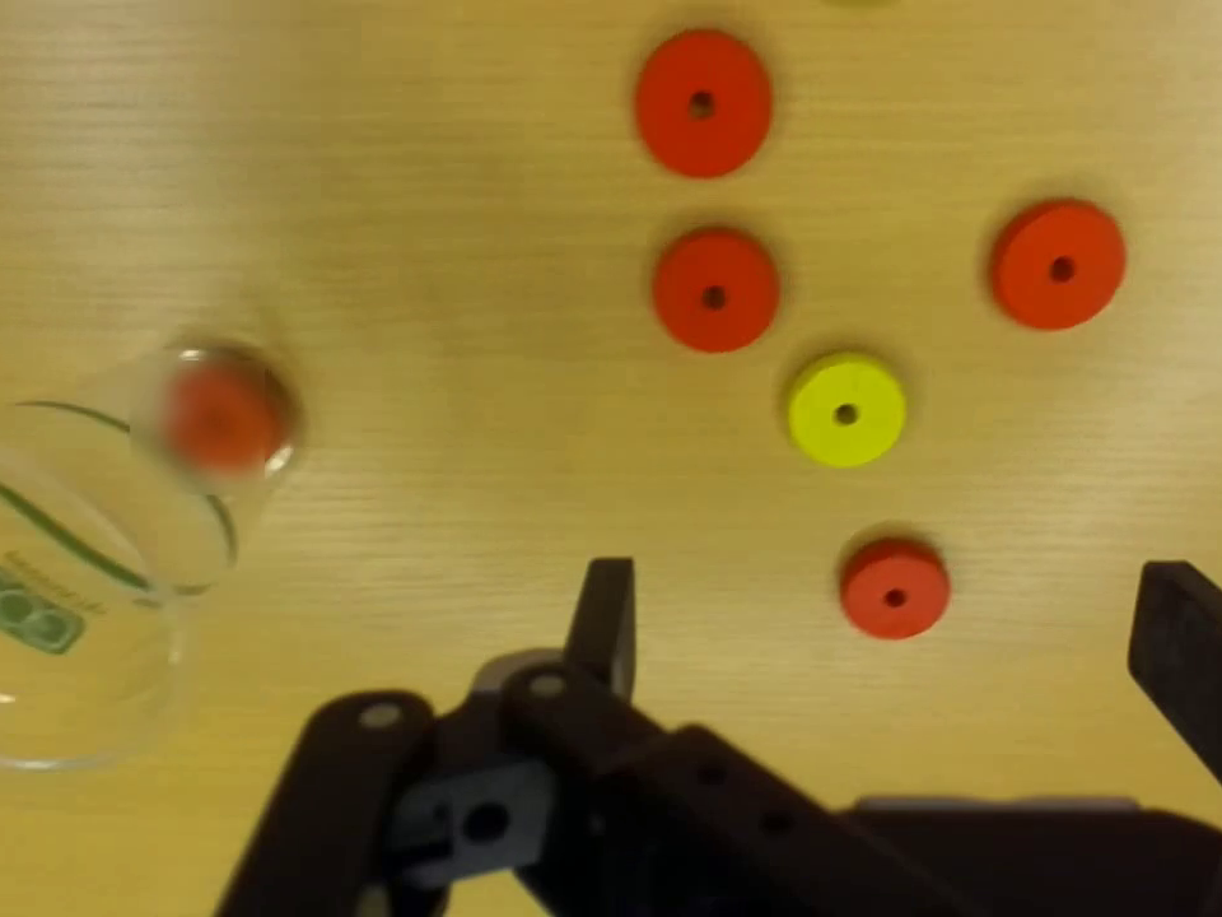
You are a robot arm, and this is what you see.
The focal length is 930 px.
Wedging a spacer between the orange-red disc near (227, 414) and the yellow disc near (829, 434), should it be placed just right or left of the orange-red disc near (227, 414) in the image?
right
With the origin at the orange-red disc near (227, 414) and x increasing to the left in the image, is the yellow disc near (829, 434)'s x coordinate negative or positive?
negative
